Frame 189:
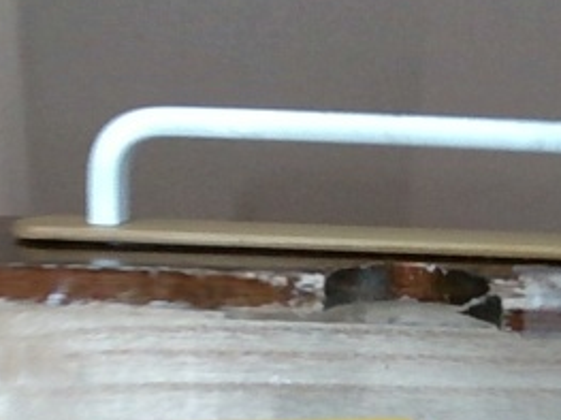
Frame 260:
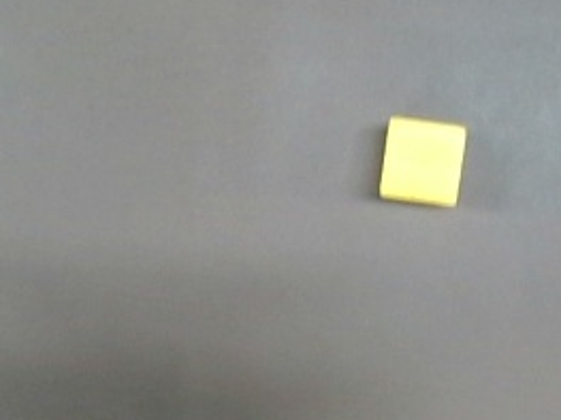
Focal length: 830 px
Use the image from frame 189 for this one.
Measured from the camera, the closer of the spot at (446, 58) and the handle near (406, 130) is the handle near (406, 130).
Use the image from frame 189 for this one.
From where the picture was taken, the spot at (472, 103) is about 353 mm away.
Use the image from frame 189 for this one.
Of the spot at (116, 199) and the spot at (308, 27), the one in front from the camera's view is the spot at (116, 199).
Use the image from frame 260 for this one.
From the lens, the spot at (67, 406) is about 616 mm away.
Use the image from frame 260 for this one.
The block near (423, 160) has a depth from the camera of 532 mm.
